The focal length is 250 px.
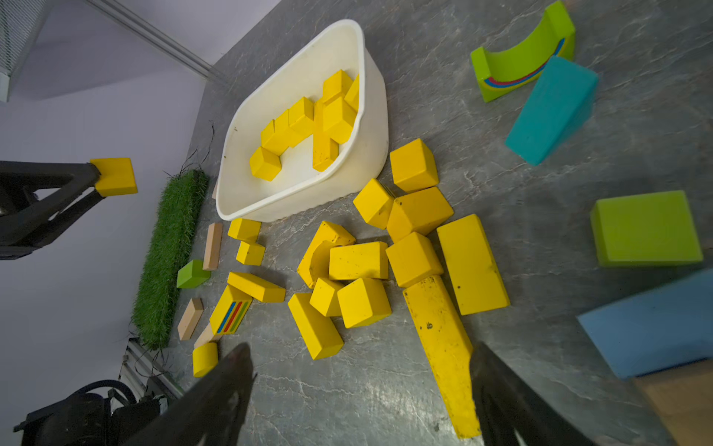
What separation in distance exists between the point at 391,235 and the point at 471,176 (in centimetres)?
8.0

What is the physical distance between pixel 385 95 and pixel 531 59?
0.13m

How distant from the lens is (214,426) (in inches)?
3.18

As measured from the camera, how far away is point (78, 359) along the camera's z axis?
0.54 m

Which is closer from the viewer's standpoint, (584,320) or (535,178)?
(584,320)

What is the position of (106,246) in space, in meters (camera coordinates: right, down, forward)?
(-0.583, 0.063, 0.580)

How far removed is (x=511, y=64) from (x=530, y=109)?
0.04 meters

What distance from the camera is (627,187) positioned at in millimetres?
146

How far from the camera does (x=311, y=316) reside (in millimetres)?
237

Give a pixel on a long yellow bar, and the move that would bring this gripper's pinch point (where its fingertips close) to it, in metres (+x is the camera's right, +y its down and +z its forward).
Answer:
[440, 340], offset (0.057, 0.029, 0.079)

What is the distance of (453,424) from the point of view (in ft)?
0.52

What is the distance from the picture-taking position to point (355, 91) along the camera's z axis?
263 millimetres

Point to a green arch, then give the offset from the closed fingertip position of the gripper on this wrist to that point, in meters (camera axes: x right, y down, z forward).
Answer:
(521, 66), offset (0.121, -0.155, 0.090)

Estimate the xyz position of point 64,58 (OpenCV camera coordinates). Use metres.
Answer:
(-0.651, -0.326, 0.554)

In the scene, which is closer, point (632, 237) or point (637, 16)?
point (632, 237)

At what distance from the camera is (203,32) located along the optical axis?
25.19 inches

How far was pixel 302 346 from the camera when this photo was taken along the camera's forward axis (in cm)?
27.0

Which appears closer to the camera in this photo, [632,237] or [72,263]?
[632,237]

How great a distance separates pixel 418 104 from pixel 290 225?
204 mm
